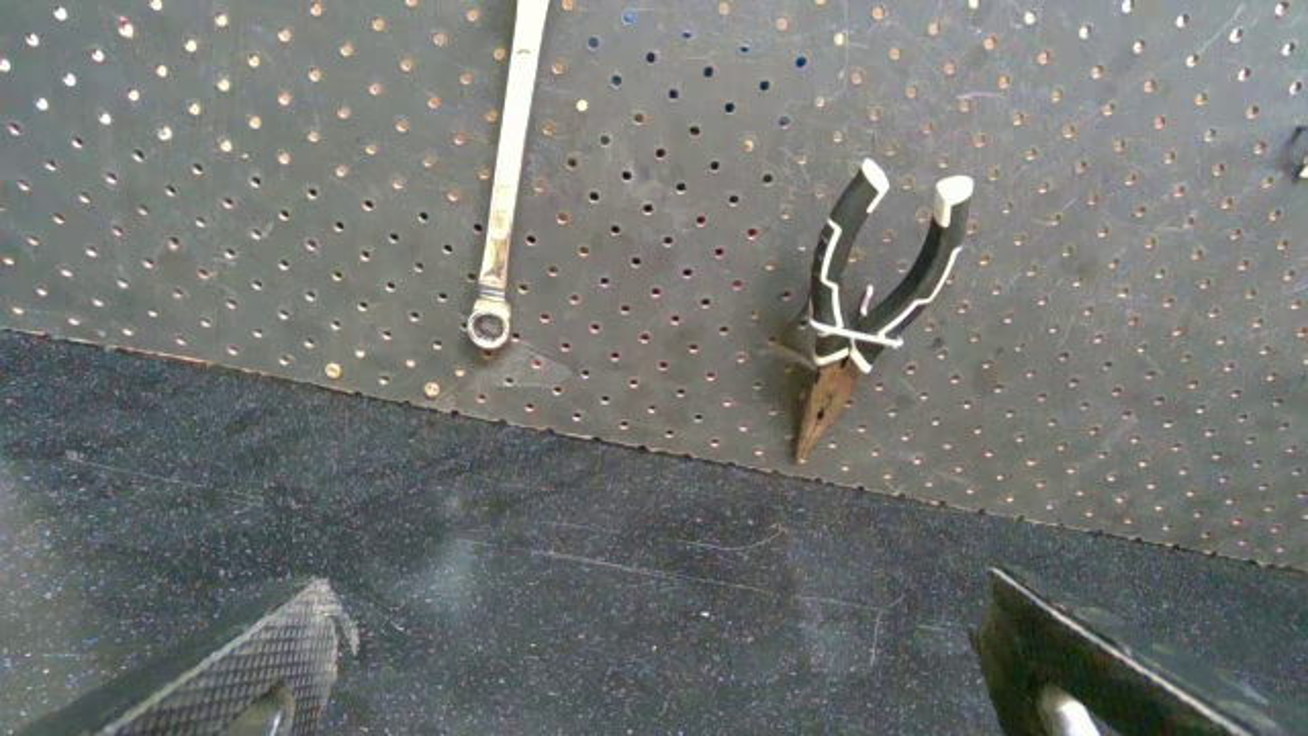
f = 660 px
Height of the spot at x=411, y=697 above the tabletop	0.000 m.
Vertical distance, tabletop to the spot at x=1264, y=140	0.224 m.
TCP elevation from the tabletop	0.150 m.
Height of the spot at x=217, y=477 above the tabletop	0.000 m.
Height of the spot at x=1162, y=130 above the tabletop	0.218 m.
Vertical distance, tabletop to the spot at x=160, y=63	0.148 m.
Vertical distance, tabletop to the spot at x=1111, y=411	0.082 m.
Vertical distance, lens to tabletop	0.229 m.
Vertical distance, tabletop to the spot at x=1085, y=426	0.070 m.
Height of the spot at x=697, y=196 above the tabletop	0.142 m.
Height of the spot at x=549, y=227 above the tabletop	0.112 m.
